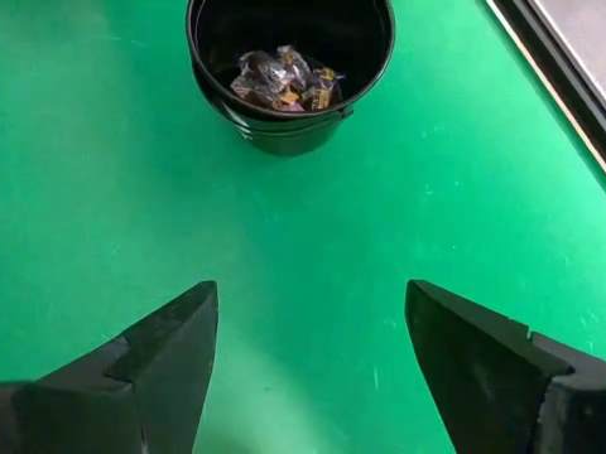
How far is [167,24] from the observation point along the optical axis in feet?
1.340

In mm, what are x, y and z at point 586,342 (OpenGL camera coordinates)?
(247, -101, -371)

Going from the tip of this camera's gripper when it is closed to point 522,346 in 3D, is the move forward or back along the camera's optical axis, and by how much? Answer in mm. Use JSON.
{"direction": "back", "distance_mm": 39}

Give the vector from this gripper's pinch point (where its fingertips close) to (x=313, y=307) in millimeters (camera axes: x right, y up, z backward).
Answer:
(4, -51, -251)

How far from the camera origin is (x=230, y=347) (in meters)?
0.348

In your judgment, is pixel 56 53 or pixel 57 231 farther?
pixel 56 53

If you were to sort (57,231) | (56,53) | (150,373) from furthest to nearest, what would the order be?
(56,53) → (57,231) → (150,373)

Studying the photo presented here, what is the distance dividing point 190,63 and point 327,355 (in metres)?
0.306

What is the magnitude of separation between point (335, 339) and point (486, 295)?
141mm

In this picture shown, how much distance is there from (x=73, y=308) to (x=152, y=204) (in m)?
0.112

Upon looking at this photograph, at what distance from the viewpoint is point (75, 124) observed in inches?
14.94

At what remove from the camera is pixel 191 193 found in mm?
374

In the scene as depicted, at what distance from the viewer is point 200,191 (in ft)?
1.229

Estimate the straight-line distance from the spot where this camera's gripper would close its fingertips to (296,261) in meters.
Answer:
0.258

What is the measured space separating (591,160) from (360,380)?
1.001ft

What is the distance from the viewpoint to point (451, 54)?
16.62 inches

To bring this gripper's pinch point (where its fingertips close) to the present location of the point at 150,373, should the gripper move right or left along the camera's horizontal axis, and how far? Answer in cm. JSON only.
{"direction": "left", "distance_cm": 2.8}

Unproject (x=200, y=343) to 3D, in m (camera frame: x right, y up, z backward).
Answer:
(-0.022, -0.025, -0.086)

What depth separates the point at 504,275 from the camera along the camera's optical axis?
0.379 meters

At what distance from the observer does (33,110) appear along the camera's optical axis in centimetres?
38.0

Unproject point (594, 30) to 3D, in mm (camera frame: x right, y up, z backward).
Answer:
(993, 673, -1452)

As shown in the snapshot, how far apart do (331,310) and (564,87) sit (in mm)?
318

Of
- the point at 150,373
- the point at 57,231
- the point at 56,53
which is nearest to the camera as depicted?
the point at 150,373

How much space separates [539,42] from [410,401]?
368 millimetres

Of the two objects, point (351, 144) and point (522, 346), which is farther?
point (351, 144)

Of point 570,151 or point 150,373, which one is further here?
point 570,151

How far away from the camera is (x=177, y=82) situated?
39.6 cm
